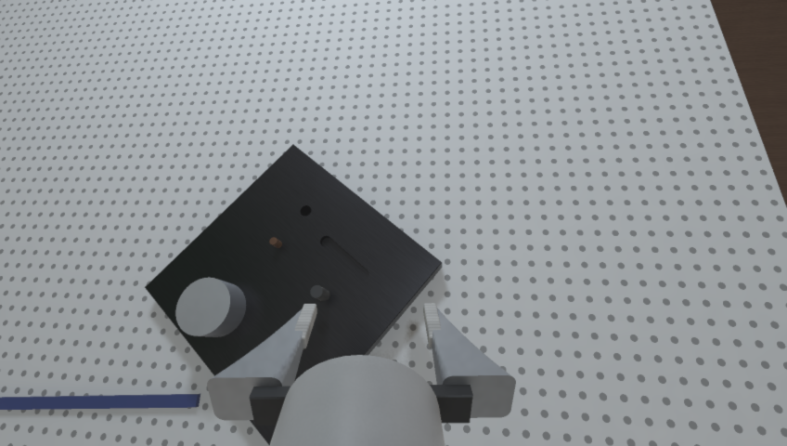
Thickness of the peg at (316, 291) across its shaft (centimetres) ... 0.9
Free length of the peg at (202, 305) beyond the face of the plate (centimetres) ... 2.3
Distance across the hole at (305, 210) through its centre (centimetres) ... 1.0
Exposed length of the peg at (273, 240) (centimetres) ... 1.0
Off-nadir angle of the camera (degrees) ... 22
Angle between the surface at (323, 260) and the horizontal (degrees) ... 0
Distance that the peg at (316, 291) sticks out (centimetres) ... 1.8
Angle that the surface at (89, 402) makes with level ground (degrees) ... 0
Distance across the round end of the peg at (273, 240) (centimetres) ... 0.6
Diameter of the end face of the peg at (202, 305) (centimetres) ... 4.3
